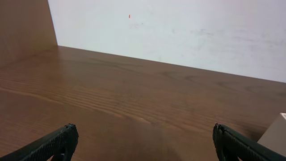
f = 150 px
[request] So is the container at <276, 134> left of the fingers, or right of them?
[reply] right
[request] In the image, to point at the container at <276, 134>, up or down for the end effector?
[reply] down
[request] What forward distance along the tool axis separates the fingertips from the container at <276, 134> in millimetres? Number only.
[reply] 100
